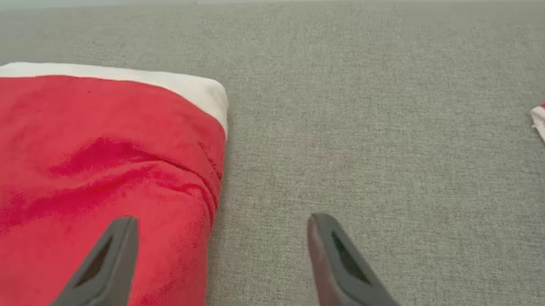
depth from camera for point (541, 81)
Roughly is fine.
30 centimeters, roughly.
What is the range offset of point (63, 33) behind point (264, 172)? Roughly is fine.
Just about 12 centimeters.
Is distance camera to point (138, 77) smaller than 55 centimeters?
yes
camera to point (435, 138) longer than camera to point (267, 79)?
no
I need to know if point (397, 44) is closer than 20 centimeters to the camera.
no
